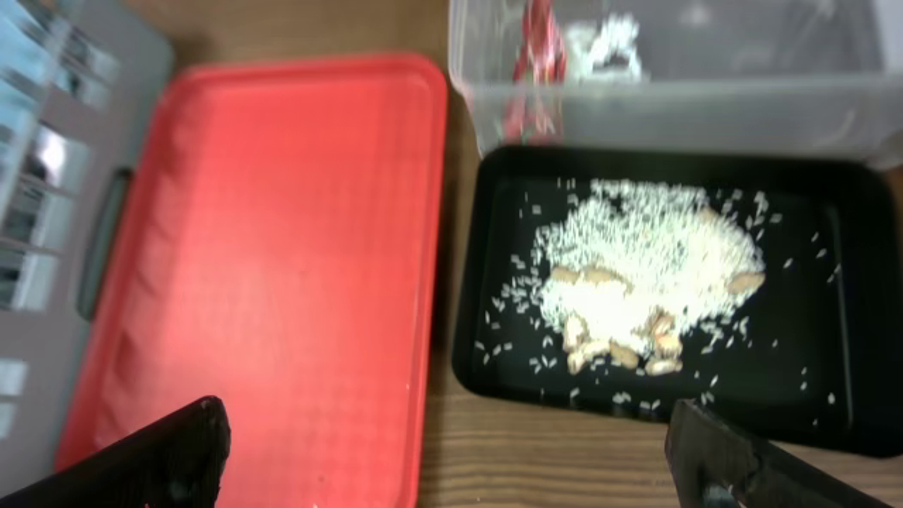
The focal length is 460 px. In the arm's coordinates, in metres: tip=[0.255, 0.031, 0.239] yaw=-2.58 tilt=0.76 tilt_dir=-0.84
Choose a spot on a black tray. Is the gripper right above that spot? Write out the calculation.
Black tray: pixel (833, 319)
Going straight down, the gripper lands at: (499, 409)
Error right in the picture ≈ 0.227 m
Error up in the picture ≈ 0.060 m
Picture right, in the arm's axes = (cos(yaw), sin(yaw)) = (cos(-2.58), sin(-2.58)) = (-0.846, -0.533)
Picture up, in the arm's axes = (-sin(yaw), cos(yaw)) = (0.533, -0.846)
Move = error right × picture right + error up × picture up = 0.227 × (-0.846, -0.533) + 0.060 × (0.533, -0.846) = (-0.160, -0.172) m
Goal = tip + move = (0.255, 0.031) + (-0.160, -0.172) = (0.095, -0.141) m
Length of the move = √((-0.160)² + (-0.172)²) = 0.235 m
Lined up (within 0.02 m)? 0.235 ≥ 0.02, so no
